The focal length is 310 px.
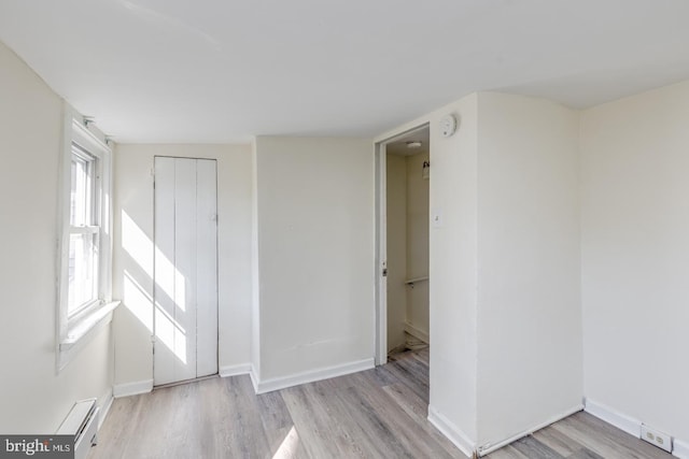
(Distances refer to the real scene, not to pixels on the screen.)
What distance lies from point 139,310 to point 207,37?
2474 mm

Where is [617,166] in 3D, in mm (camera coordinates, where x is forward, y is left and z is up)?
(2102, -1847, 430)

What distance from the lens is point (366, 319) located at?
10.00 ft

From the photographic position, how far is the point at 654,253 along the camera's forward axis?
194 centimetres

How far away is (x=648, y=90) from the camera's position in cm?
193

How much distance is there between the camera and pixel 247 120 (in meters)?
2.26

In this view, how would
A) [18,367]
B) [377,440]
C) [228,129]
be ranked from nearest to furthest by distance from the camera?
[18,367] → [377,440] → [228,129]

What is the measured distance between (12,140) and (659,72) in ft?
10.4

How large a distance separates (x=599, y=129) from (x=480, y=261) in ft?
4.46

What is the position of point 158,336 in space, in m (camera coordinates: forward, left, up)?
(2.80, 1.67, -0.97)

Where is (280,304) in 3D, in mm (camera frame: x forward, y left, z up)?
(2746, 567, -667)

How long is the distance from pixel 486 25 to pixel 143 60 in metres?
1.44

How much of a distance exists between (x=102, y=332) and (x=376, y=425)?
7.24 feet

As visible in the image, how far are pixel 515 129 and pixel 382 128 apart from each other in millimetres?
1031

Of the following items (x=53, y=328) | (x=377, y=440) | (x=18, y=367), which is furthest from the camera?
(x=377, y=440)

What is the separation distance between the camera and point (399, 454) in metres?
1.91

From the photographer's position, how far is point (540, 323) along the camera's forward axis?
82.0 inches

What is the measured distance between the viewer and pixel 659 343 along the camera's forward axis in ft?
6.29

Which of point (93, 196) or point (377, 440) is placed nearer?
point (377, 440)

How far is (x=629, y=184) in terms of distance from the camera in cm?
205

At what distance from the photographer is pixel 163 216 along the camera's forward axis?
2801 millimetres

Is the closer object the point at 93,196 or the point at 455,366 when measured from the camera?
the point at 455,366

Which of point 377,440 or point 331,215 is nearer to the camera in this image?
point 377,440
